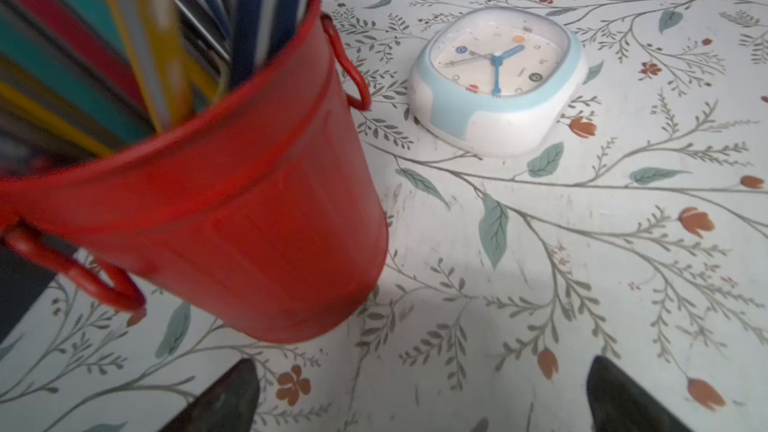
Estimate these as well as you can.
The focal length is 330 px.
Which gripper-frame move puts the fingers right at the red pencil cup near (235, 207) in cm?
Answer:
4.5 left; 4.7 up; 1.0 forward
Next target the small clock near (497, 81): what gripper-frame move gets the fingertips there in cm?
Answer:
4.5 right; 5.4 up; 12.8 forward
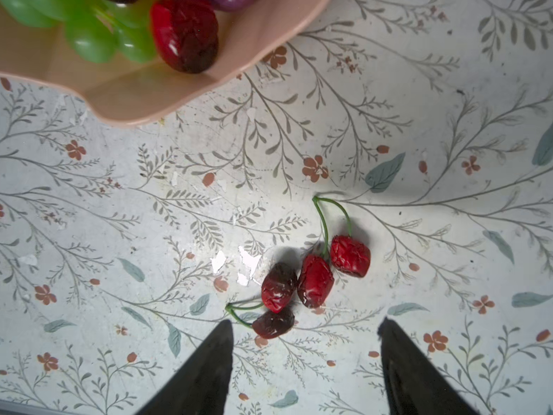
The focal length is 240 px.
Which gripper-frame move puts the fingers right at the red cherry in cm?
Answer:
5.1 left; 10.1 up; 5.9 forward
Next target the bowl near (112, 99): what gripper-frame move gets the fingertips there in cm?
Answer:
9.2 left; 7.6 up; 6.0 forward
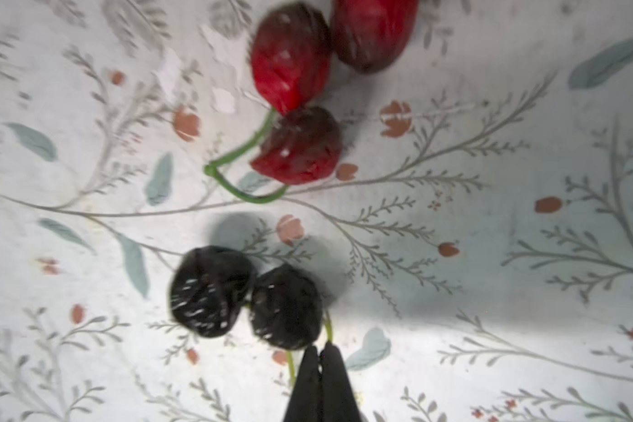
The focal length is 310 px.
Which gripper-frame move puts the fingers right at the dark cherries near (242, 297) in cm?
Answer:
2.9 left; 0.3 up; 2.4 forward
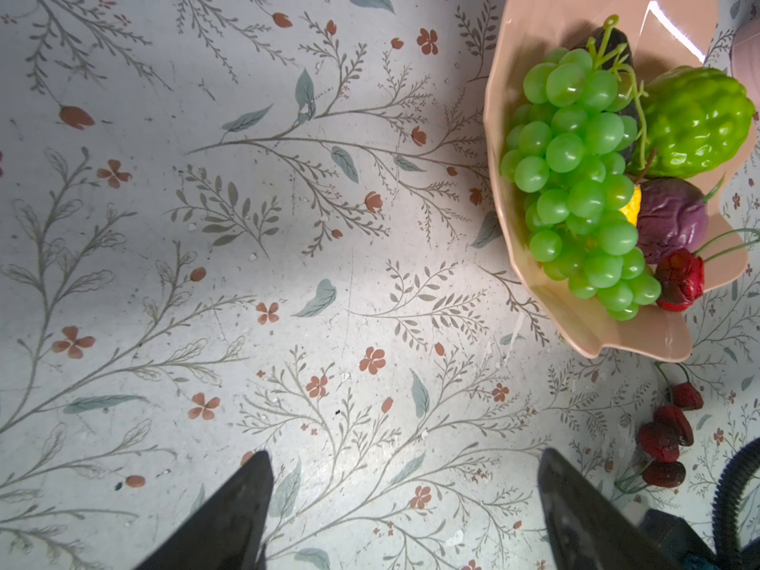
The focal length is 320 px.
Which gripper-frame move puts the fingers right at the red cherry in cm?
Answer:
17.2 right; 0.3 up; 11.3 forward
